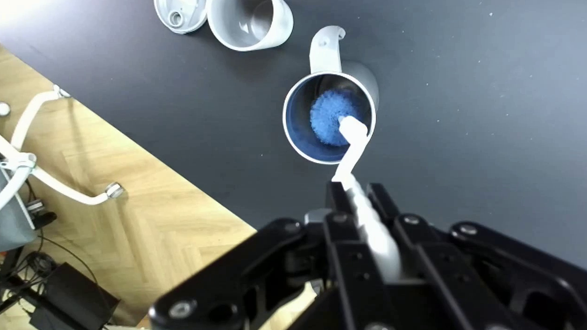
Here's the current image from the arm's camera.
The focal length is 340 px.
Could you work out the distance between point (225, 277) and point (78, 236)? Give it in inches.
78 in or so.
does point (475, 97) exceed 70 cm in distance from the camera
No
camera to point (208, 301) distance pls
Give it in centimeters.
The camera is 9 cm from point (208, 301).
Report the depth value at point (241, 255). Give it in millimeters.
Point (241, 255) sits about 105 mm away.
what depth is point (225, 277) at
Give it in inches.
It's 4 in away.
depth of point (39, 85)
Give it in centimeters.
It's 152 cm away.
